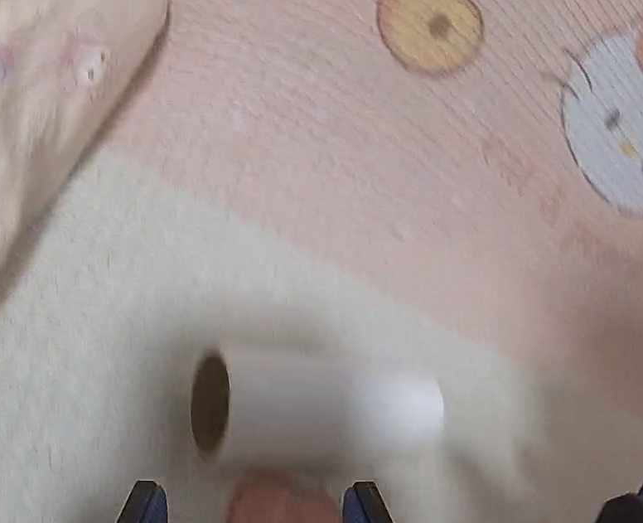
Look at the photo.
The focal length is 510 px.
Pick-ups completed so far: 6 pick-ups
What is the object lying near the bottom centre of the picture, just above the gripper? It is a white hollow tube that looks like a paper roll.
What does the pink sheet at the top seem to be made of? Soft fabric
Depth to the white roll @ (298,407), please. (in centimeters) 17.4 cm
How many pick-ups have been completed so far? 6 pick-ups
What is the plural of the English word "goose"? Geese
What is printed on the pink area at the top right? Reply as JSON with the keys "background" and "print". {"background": "pink", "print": "cartoon faces"}
